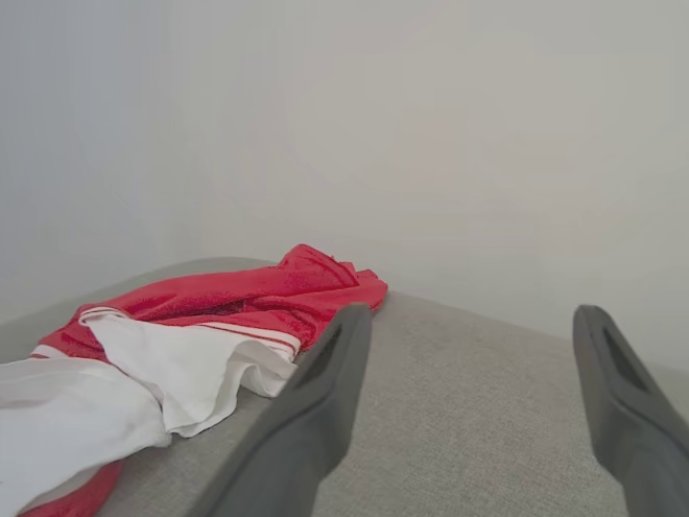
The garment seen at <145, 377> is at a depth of 14.4 inches.
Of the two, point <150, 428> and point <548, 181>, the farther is point <548, 181>.
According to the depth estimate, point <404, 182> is 26.9 inches from the camera.
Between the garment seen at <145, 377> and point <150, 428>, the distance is 1.5 inches.
